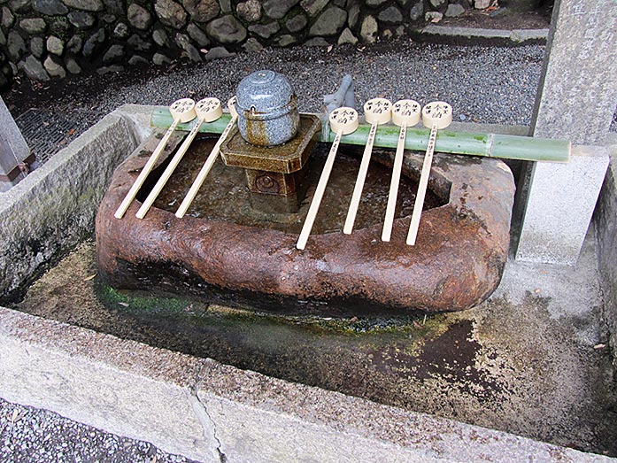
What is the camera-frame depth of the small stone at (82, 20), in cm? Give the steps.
Edge pixels: (67, 18), (94, 21)
Actual size across the view ≈ 30.7 cm
Size in pixels = √((94 - 67)² + (21 - 18)²) = 27 px
Focal length ≈ 490 px
Distance = focal length × actual size / size in pixels = 490 × 30.7 / 27 = 557.1 cm
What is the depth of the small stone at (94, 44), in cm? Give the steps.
Edge pixels: (104, 29), (82, 54)
Actual size across the view ≈ 37.9 cm
Size in pixels = √((104 - 82)² + (54 - 29)²) = 33 px
Distance = focal length × actual size / size in pixels = 490 × 37.9 / 33 = 562.8 cm
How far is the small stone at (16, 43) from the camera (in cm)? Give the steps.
Edge pixels: (12, 30), (18, 59)
Actual size across the view ≈ 33.8 cm
Size in pixels = √((18 - 12)² + (59 - 30)²) = 30 px
Distance = focal length × actual size / size in pixels = 490 × 33.8 / 30 = 552.1 cm
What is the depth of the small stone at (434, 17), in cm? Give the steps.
Edge pixels: (424, 15), (442, 18)
Actual size across the view ≈ 20.9 cm
Size in pixels = √((442 - 424)² + (18 - 15)²) = 18 px
Distance = focal length × actual size / size in pixels = 490 × 20.9 / 18 = 568.9 cm
